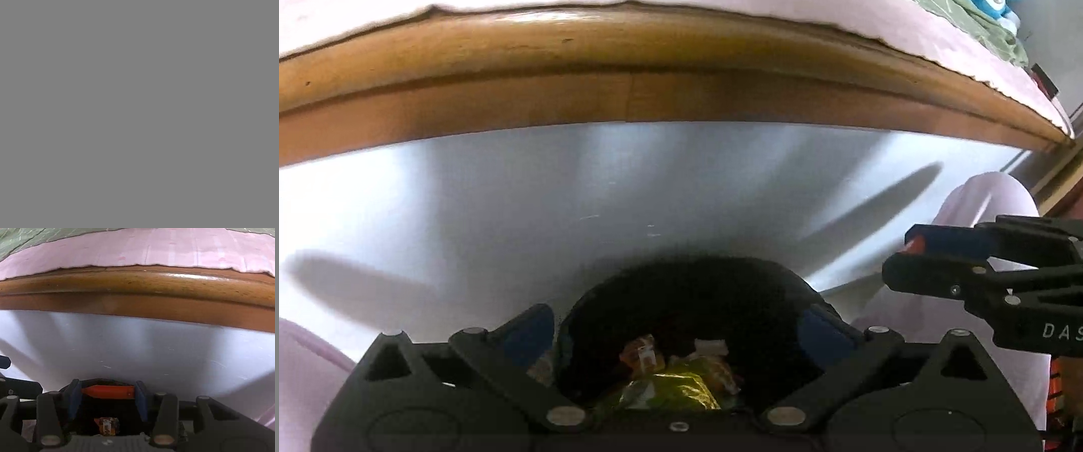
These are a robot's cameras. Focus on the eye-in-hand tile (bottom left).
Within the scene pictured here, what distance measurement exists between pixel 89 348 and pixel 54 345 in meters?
0.08

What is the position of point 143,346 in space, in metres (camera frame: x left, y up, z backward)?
(-0.008, -0.009, -0.267)

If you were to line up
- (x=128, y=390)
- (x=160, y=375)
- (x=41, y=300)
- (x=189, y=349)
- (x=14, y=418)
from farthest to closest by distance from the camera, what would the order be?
1. (x=160, y=375)
2. (x=189, y=349)
3. (x=41, y=300)
4. (x=128, y=390)
5. (x=14, y=418)

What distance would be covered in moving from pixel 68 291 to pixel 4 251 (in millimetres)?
195

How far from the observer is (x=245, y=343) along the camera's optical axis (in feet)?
0.71

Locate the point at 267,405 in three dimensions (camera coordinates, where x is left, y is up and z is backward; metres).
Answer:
(-0.278, -0.134, -0.320)

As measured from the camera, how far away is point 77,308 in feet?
0.68

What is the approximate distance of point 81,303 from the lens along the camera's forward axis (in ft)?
0.64

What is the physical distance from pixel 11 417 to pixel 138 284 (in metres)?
0.13

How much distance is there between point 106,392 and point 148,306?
0.09 meters

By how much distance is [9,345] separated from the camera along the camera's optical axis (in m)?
0.40

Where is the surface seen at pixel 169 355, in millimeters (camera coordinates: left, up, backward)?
(-45, -22, -270)

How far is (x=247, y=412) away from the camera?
35.2 cm

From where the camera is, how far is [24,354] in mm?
410

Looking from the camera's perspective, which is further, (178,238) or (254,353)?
(254,353)

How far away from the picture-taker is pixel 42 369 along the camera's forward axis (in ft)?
1.48

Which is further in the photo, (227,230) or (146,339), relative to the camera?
(146,339)

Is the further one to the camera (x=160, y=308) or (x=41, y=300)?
(x=41, y=300)

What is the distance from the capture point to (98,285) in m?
0.16

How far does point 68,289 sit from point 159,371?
0.20 metres

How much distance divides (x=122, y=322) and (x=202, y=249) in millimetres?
130

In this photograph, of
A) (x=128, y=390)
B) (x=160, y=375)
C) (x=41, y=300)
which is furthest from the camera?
(x=160, y=375)

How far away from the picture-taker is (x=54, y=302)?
20.5 centimetres
